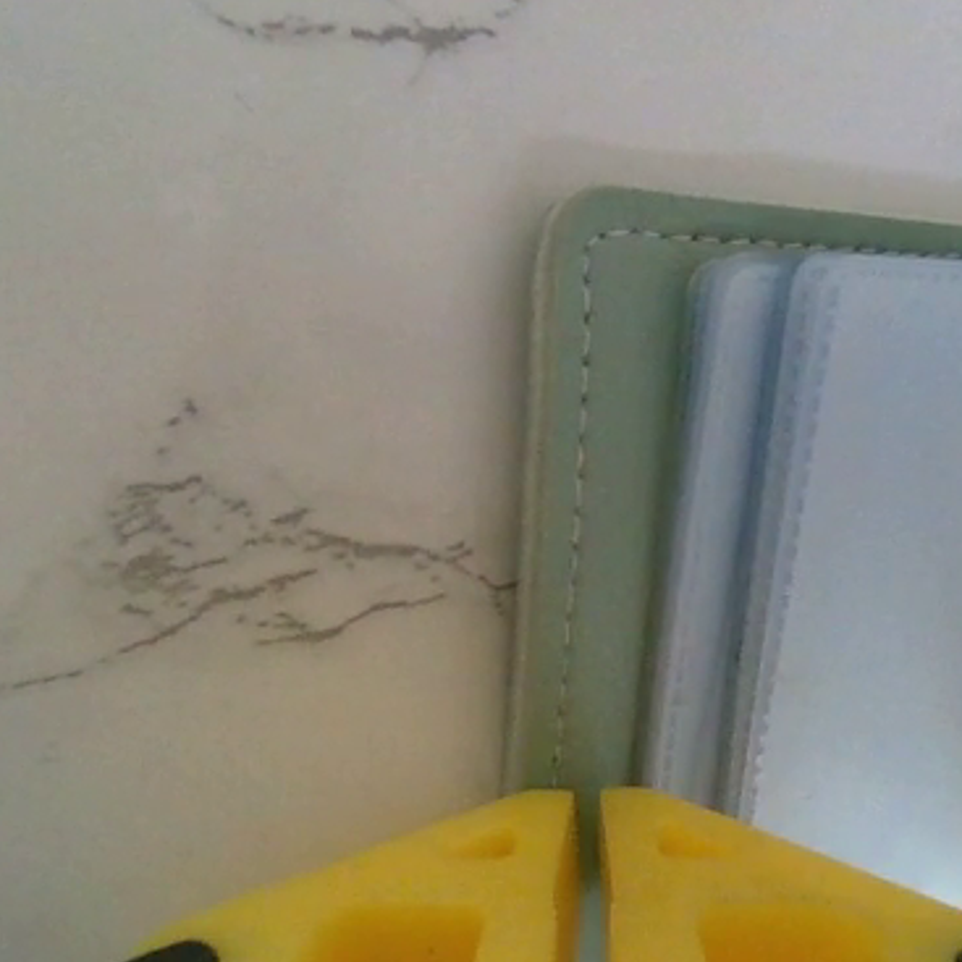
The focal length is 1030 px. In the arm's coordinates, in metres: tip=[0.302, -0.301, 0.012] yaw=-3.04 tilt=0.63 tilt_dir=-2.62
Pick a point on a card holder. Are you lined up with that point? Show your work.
Card holder: at (593, 501)
Going straight down, the gripper lands at: (577, 834)
Gap right in the image ≈ -0.001 m
Gap up in the image ≈ 0.032 m
Image right, in the arm's axes = (cos(yaw), sin(yaw)) = (cos(-3.04), sin(-3.04)) = (-0.995, -0.101)
Image up, in the arm's axes = (-sin(yaw), cos(yaw)) = (0.101, -0.995)
Move = gap right × image right + gap up × image up = -0.001 × (-0.995, -0.101) + 0.032 × (0.101, -0.995) = (0.004, -0.032) m
Target = tip + move = (0.302, -0.301) + (0.004, -0.032) = (0.306, -0.333) m
Length of the move = √(0.004² + (-0.032)²) = 0.032 m
Lined up (within 0.02 m)? 0.032 ≥ 0.02, so no
